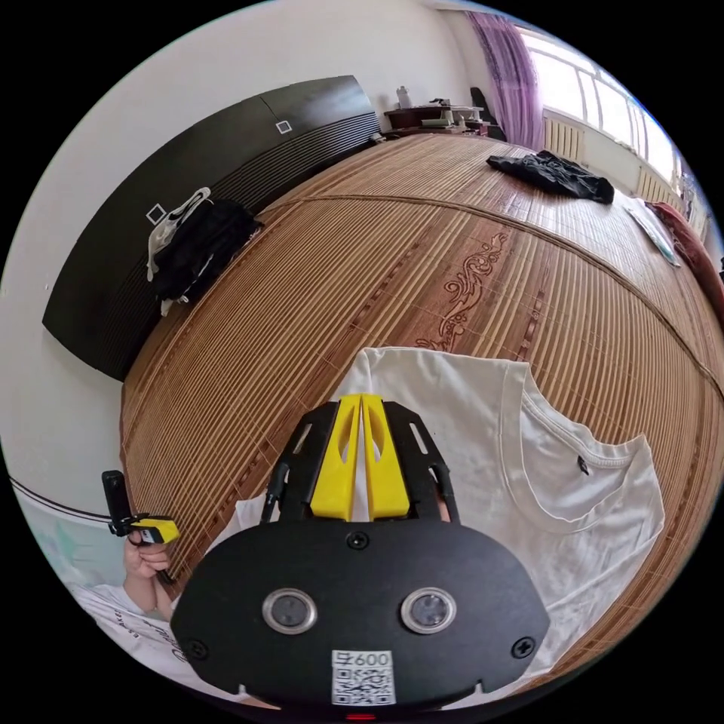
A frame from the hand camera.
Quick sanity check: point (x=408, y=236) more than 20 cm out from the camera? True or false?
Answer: true
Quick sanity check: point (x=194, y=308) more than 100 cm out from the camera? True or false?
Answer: false
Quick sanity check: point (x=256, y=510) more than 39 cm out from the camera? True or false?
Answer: false
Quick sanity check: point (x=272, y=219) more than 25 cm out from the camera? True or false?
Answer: true
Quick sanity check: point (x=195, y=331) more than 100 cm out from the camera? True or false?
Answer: false
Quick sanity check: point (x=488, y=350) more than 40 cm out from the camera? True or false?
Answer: false
